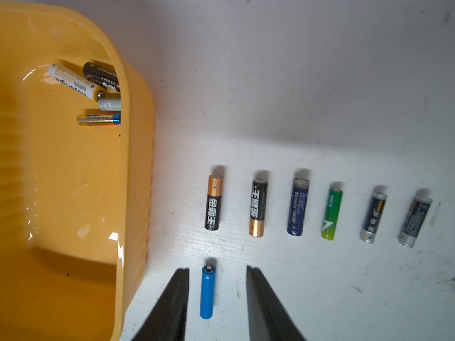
| lateral and vertical gripper move to the black-and-gold battery seen at (215, 179) | Right: 0.0 cm, up: 0.4 cm. |
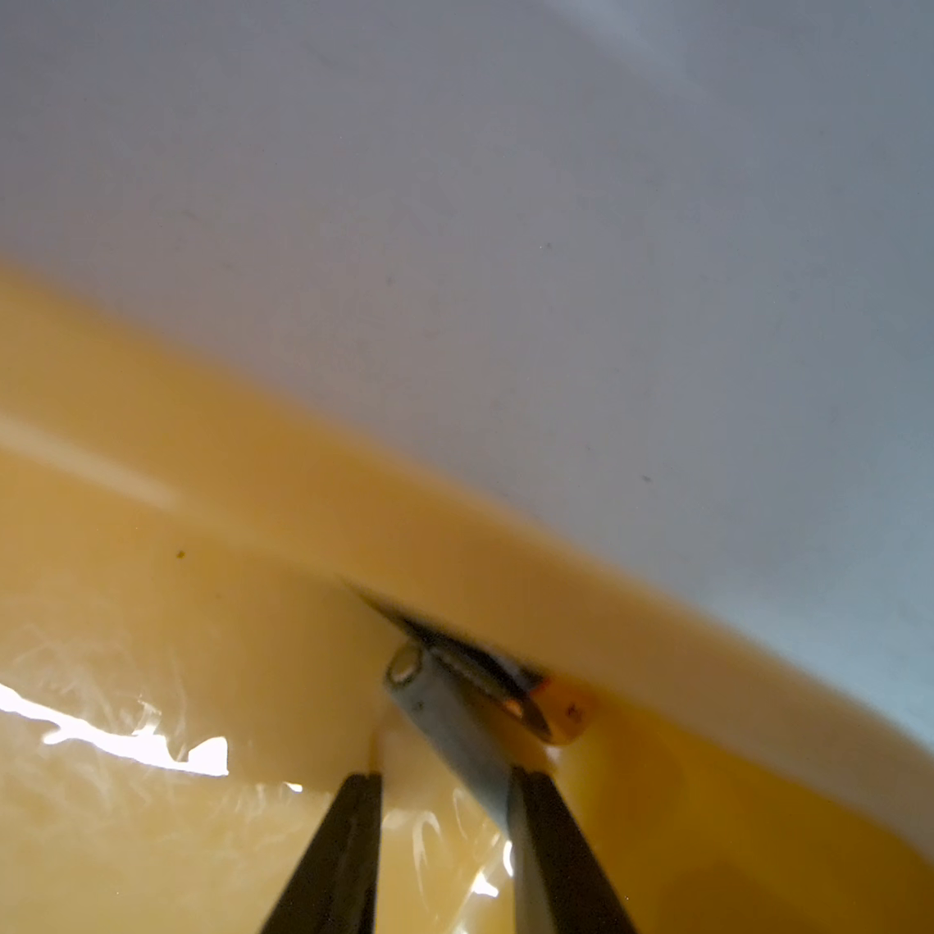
| lateral and vertical gripper move to the pale grey battery seen at (424, 685) | Left: 0.3 cm, up: 1.8 cm. |
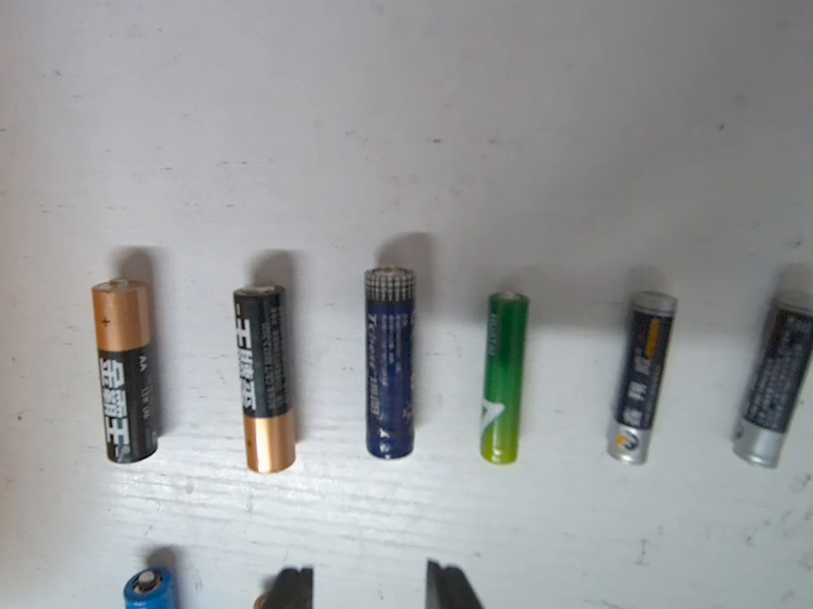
| lateral and vertical gripper move to the slim multi-coloured battery seen at (794, 320) | Right: 10.3 cm, up: 2.8 cm. |
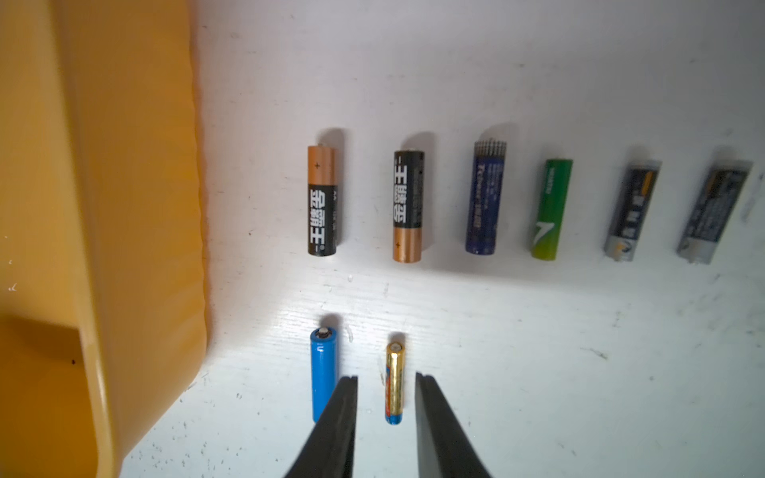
| lateral and vertical gripper move to the black-and-gold battery seen at (407, 160) | Right: 1.0 cm, up: 6.4 cm. |
